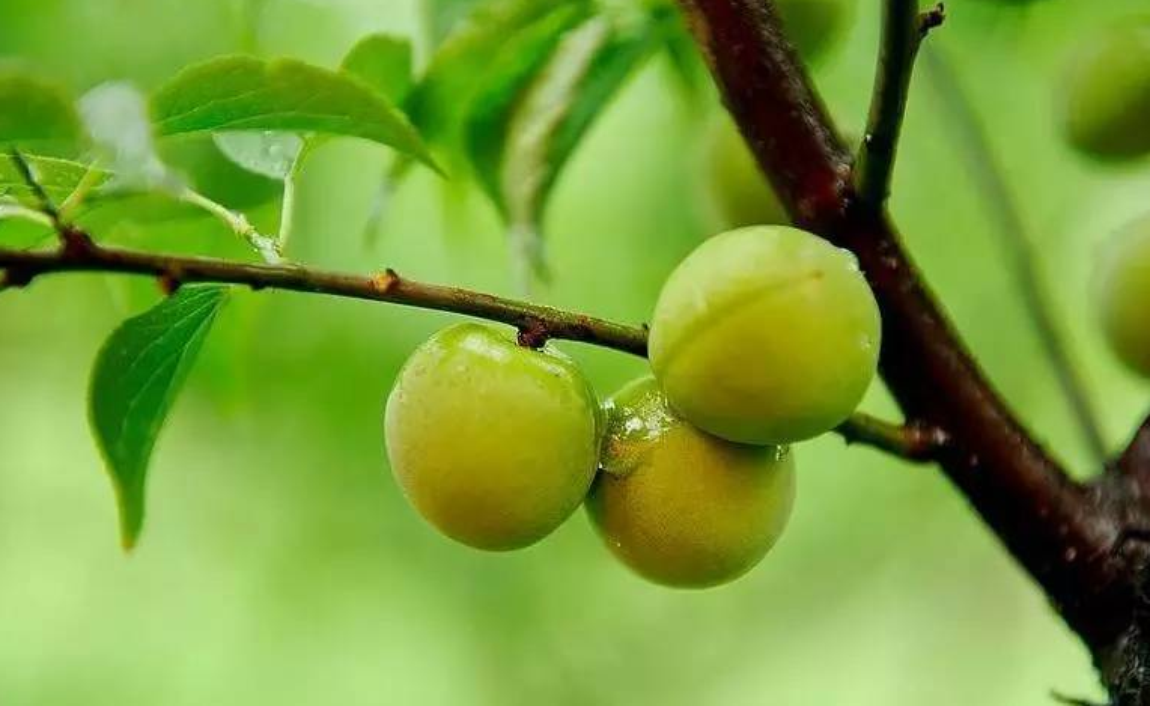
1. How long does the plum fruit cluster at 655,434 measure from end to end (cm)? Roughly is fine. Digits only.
8
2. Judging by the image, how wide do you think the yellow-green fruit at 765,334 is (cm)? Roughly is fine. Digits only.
3
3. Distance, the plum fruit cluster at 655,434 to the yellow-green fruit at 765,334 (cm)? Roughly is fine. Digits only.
3
